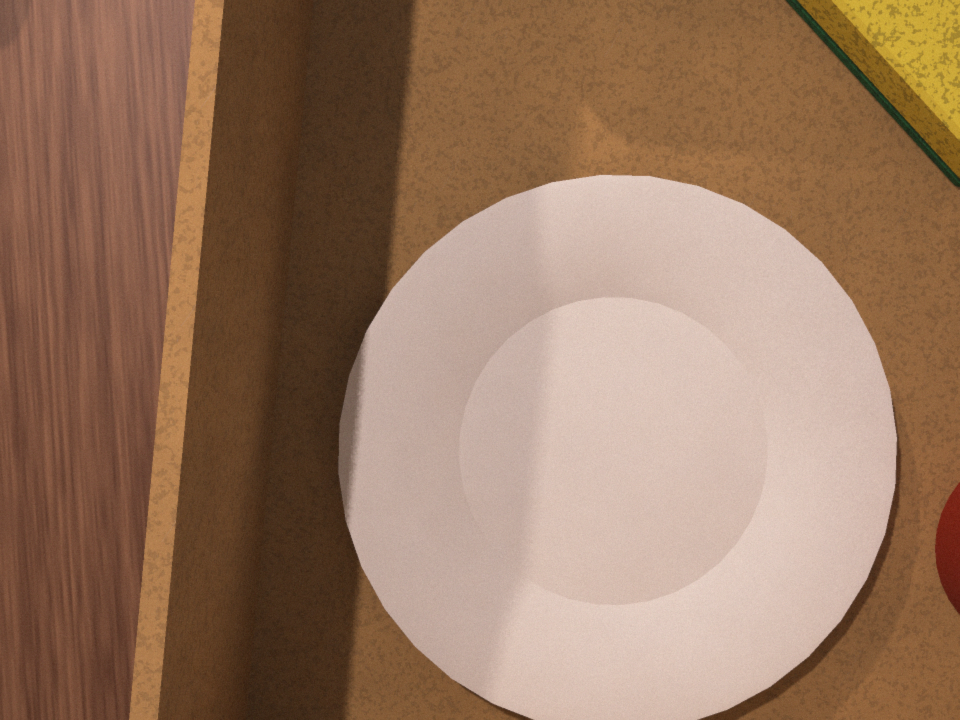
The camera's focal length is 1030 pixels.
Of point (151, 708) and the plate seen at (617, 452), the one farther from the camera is the plate seen at (617, 452).
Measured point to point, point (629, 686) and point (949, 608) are 123mm apart.
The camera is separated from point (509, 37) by 375mm.
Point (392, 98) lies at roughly 375mm from the camera.
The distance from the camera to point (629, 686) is 368mm.
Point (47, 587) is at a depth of 383mm.
